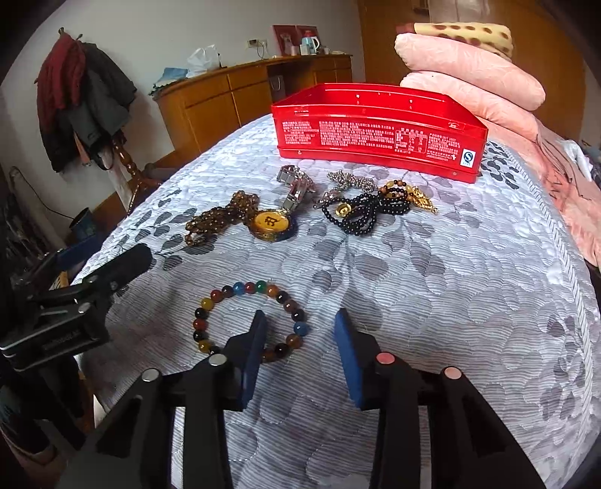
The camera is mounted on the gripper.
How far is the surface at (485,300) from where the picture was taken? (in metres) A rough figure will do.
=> about 0.11 m
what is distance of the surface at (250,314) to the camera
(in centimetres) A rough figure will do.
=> about 13 cm
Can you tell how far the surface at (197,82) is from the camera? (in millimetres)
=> about 1065 mm
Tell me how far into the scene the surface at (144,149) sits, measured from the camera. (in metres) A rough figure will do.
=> about 1.37 m
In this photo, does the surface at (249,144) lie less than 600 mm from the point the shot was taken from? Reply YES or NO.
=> YES
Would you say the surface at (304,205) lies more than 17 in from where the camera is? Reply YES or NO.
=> NO
